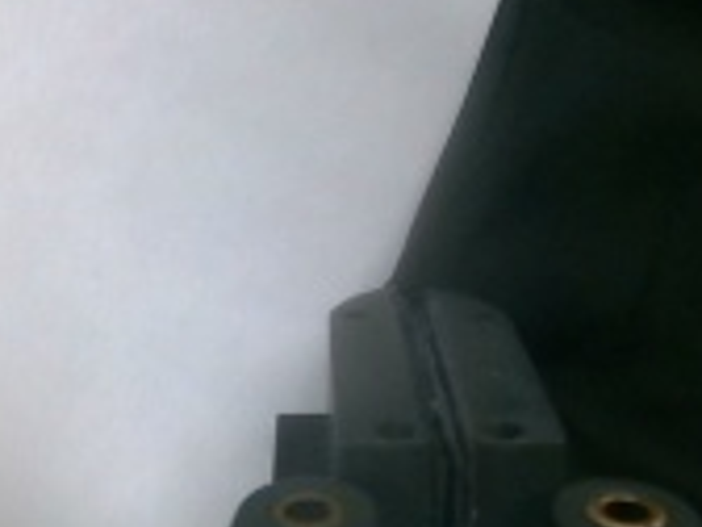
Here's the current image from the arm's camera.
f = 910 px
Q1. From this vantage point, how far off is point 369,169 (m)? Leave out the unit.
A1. 0.131

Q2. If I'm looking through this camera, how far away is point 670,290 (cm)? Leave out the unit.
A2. 10.2

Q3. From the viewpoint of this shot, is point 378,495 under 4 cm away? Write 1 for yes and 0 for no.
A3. 0

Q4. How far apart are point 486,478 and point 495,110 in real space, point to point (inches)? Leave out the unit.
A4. 2.3

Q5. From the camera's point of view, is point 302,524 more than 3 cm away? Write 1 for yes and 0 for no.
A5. 1

